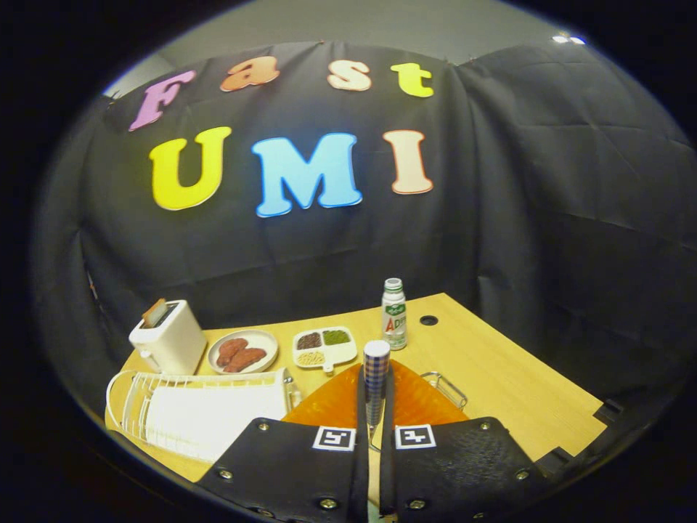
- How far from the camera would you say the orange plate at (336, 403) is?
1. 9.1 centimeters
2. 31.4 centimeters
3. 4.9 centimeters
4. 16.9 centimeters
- 1
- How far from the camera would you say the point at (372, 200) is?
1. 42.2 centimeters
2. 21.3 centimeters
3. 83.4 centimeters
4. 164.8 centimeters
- 3
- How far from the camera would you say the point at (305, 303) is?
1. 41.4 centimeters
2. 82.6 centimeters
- 2
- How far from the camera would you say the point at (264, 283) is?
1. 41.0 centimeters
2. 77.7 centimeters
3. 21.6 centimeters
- 2
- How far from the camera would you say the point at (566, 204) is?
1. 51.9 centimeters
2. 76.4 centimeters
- 1
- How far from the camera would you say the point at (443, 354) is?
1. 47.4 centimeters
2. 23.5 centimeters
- 1
